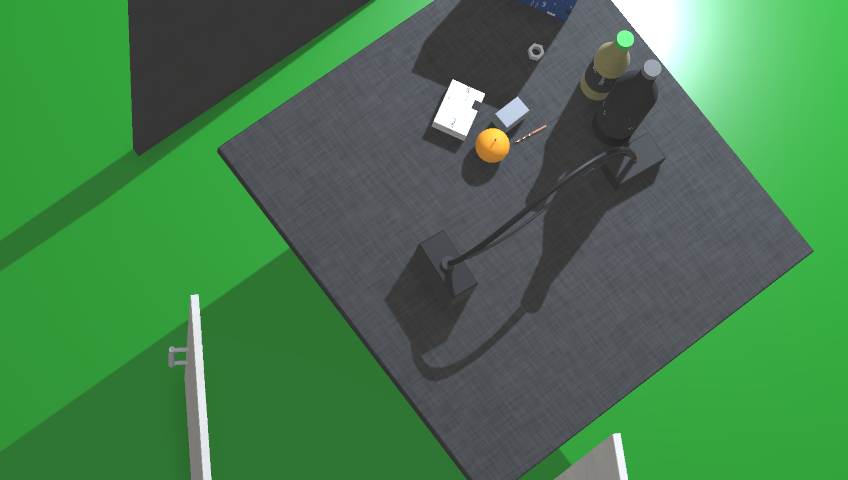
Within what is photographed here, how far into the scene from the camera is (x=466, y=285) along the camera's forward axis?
3387 mm

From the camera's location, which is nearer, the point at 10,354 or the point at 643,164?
the point at 643,164

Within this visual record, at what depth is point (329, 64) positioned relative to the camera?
4200 mm

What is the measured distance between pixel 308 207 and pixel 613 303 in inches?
22.02

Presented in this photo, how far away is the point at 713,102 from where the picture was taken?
14.074ft

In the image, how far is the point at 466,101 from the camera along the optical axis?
3526 millimetres

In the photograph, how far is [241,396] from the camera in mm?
3989

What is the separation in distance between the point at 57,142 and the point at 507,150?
106.9cm

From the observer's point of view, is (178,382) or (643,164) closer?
(643,164)

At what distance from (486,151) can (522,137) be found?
9.7 cm

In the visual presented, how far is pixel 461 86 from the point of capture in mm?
3532

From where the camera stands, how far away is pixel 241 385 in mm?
3995

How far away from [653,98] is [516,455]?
651 millimetres

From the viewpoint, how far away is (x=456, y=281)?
338.6 cm

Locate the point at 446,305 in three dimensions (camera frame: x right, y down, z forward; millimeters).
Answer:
(39, 113, 3442)

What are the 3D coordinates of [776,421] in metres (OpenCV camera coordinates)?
(0.729, 0.375, 4.119)

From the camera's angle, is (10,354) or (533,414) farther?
(10,354)
